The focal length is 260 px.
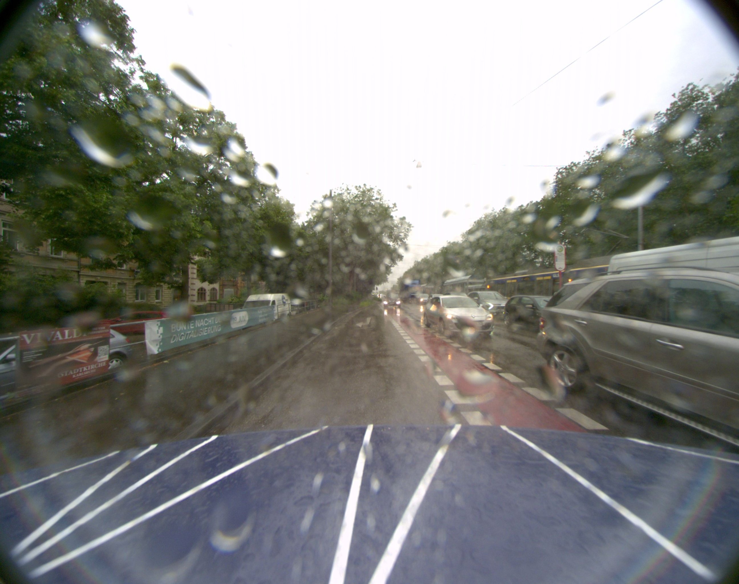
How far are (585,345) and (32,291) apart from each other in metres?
24.9

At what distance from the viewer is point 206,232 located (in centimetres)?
1251

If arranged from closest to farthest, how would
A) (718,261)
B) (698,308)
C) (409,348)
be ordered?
(698,308) → (718,261) → (409,348)

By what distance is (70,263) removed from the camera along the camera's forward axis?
75.5 ft

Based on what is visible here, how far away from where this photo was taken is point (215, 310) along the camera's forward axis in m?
38.8

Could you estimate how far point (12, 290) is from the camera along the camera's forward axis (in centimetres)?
1372

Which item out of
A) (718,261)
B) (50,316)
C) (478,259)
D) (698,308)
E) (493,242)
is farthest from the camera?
(478,259)

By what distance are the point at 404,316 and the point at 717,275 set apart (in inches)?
567

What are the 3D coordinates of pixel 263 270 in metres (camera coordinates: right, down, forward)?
(-11.49, -2.59, 27.87)

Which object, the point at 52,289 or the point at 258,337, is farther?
the point at 52,289

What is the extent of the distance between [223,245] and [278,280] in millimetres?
21872

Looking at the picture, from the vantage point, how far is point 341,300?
33263mm

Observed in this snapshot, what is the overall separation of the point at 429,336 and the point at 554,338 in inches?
236

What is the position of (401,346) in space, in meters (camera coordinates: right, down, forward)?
(0.95, 1.62, 8.16)

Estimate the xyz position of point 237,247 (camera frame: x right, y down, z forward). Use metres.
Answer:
(-9.99, -3.50, 19.36)

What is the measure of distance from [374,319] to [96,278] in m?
28.2

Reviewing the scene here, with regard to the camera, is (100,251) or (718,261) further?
(100,251)

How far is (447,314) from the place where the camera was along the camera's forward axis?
930 centimetres

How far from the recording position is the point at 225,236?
19.4m

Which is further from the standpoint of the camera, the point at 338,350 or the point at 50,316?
the point at 50,316

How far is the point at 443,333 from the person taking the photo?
9062 mm

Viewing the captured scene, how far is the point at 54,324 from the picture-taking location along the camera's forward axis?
1578 cm

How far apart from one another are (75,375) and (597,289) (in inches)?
308
